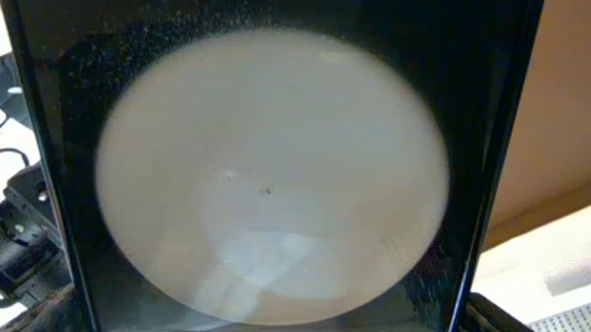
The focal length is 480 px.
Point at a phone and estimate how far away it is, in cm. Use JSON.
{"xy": [271, 30], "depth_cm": 6.7}
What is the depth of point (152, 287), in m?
0.09
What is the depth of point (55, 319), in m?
0.08
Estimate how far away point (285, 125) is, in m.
0.07
